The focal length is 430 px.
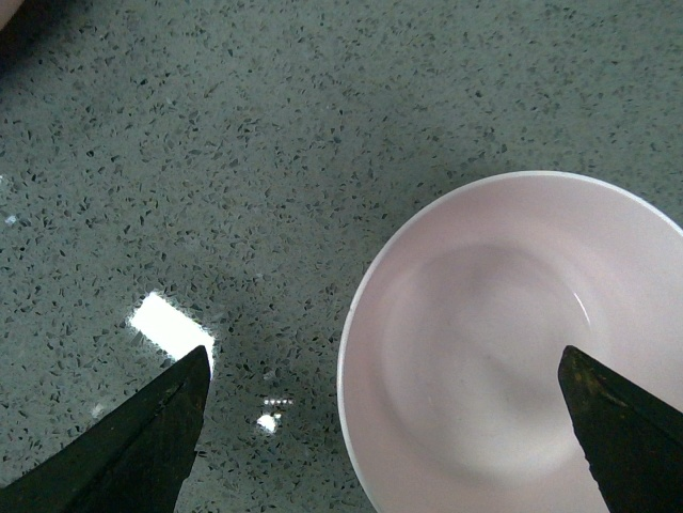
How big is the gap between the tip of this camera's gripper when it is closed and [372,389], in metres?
0.048

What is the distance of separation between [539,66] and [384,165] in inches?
2.97

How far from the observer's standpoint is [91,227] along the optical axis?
155 mm

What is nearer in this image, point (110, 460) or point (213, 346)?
point (110, 460)

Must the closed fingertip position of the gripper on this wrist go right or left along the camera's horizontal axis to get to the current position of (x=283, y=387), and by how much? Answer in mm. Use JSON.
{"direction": "left", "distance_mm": 29}

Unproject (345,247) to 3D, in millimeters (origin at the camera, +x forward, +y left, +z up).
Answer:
(157, -1, 5)

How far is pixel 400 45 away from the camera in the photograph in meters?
0.167

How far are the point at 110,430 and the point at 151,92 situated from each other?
132 mm

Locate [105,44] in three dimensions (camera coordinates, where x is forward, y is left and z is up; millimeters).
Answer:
(161, 91, 83)

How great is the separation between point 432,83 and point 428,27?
0.95 inches

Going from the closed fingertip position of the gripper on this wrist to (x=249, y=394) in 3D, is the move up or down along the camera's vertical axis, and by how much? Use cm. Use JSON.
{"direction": "down", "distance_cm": 2.5}

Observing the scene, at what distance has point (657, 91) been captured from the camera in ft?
0.554

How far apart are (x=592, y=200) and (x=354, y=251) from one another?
78 millimetres

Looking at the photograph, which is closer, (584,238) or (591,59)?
(584,238)

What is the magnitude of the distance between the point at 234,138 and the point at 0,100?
0.291ft

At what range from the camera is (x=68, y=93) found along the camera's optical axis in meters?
0.159

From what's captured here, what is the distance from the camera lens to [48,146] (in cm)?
15.7

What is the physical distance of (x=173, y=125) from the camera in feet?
0.521

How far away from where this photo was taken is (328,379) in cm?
15.4

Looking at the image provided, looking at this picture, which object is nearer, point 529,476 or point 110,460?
point 110,460

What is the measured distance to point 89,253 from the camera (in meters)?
0.154

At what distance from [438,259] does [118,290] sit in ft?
0.382

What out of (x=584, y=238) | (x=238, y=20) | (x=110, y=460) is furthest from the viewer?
(x=238, y=20)

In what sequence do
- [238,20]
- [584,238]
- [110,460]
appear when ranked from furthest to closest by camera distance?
1. [238,20]
2. [584,238]
3. [110,460]

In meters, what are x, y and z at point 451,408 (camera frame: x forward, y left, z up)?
(0.152, -0.039, -0.053)

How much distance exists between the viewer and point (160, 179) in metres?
0.157

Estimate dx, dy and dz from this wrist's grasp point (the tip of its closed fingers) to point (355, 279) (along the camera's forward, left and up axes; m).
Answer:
(0.056, 0.003, 0.016)
